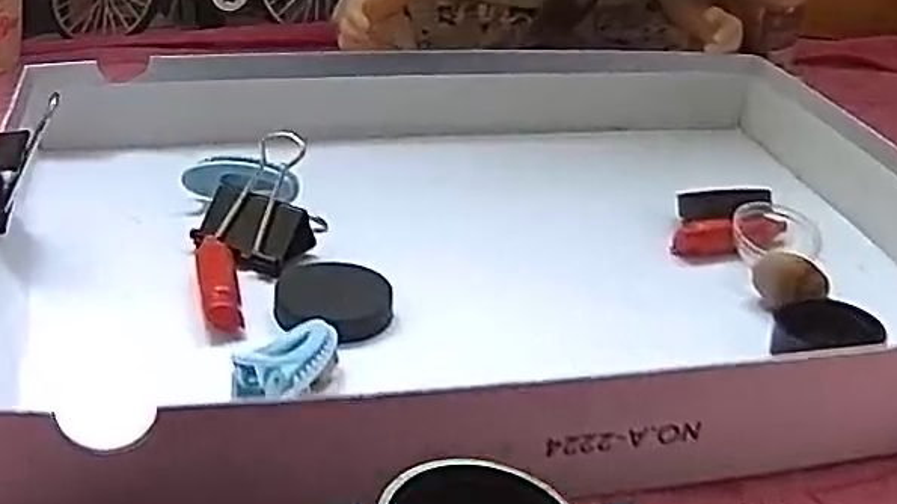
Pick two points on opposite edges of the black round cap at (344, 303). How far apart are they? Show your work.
Real size ~ 3.2 cm
Opposite edges: (275, 303), (392, 303)
Size in pixels = 392 - 275 = 117 px
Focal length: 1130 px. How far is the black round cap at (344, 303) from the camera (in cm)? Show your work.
Depth = focal length * real size / size in pixels = 1130 * 3.2 / 117 = 30.9 cm
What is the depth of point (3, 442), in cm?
20.3
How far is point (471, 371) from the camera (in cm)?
29.7
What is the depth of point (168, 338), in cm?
29.3
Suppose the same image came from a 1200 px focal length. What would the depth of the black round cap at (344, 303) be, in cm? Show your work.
Depth = focal length * real size / size in pixels = 1200 * 3.2 / 117 = 32.8 cm
